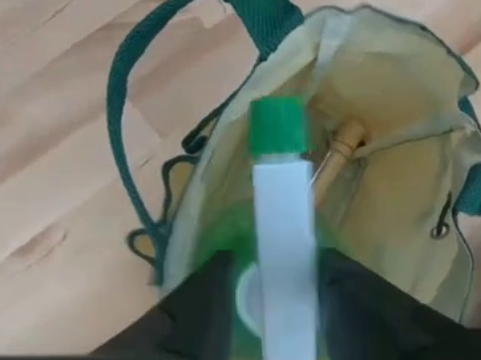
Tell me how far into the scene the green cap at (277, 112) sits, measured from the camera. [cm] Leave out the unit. 10.4
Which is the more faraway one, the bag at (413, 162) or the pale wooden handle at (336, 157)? pale wooden handle
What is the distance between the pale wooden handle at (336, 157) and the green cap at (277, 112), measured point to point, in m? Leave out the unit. 0.210
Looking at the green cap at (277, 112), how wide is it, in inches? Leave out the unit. 0.5
